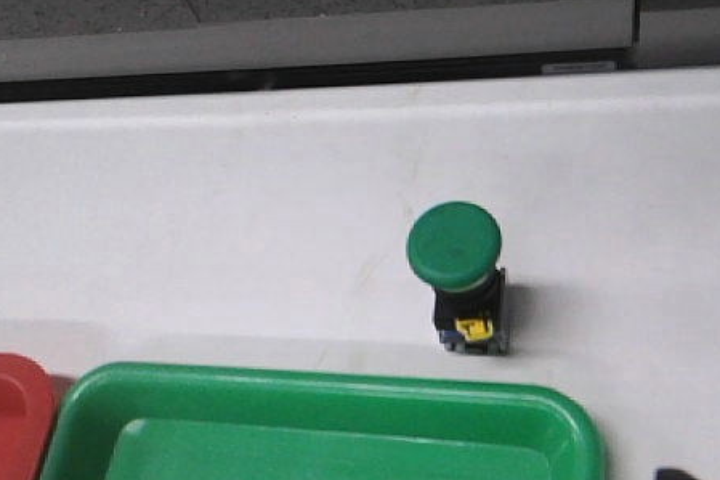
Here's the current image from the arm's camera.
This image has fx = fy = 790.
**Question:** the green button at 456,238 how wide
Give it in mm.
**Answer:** 37

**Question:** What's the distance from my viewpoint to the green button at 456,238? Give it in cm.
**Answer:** 31.0

